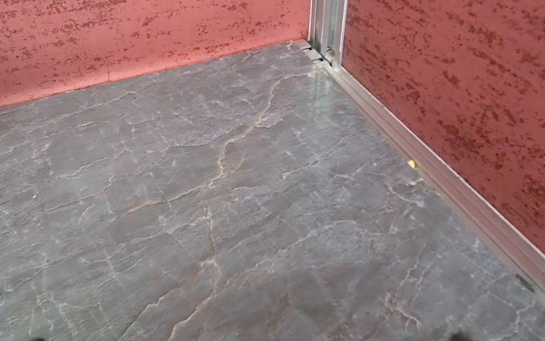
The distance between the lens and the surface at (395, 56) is 43.0 cm.
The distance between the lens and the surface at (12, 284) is 25.1 cm.
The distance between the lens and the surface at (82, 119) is 37.1 cm.
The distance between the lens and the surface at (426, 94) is 40.4 cm.
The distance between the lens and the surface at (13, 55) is 39.0 cm.
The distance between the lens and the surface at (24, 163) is 33.0 cm.
